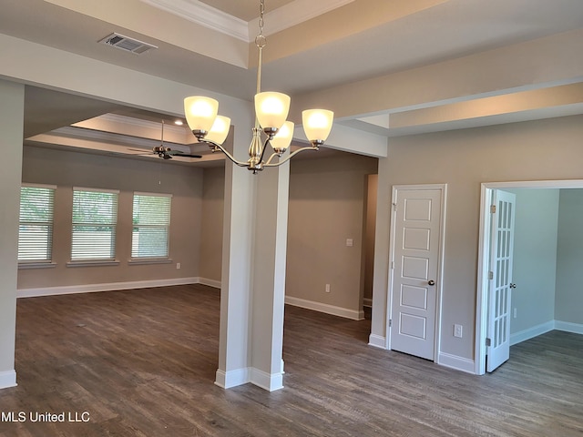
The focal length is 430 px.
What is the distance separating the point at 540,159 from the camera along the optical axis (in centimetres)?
429

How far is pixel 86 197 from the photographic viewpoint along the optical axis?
825cm

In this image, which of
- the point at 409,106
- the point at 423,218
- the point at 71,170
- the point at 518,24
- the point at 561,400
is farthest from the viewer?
the point at 71,170

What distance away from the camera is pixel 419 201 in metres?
5.21

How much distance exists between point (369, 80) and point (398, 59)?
0.49 metres

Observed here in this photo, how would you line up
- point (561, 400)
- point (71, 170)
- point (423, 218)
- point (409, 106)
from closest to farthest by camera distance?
point (409, 106), point (561, 400), point (423, 218), point (71, 170)

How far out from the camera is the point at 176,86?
3.57 m

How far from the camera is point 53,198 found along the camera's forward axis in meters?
7.84

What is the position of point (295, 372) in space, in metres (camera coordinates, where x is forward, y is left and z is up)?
(4.43, -0.04, -1.60)

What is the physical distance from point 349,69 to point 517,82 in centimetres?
111

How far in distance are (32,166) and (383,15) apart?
7.30 meters

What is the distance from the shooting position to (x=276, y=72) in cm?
321

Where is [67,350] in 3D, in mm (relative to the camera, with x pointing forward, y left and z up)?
(4867, 2543, -1497)

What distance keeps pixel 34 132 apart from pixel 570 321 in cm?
856

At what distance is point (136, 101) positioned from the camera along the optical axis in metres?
3.36

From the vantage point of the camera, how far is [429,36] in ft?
8.14

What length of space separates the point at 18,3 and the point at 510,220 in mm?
5060

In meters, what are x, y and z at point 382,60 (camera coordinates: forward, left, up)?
(2.89, -0.61, 1.07)

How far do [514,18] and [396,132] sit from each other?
2926 mm

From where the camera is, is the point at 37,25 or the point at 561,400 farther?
the point at 561,400

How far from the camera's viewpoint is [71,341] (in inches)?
204

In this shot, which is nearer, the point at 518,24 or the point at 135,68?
the point at 518,24

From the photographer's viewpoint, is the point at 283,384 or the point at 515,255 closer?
the point at 283,384
